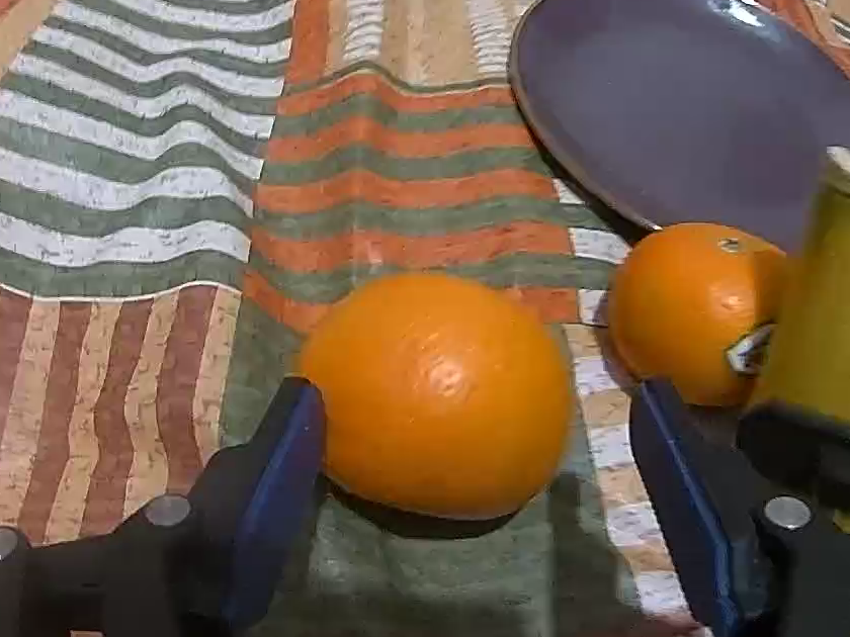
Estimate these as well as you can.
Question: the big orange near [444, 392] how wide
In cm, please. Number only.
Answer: 6.4

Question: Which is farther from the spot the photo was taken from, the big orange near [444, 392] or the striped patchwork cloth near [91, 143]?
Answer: striped patchwork cloth

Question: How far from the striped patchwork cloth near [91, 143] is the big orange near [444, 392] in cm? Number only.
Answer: 16.9

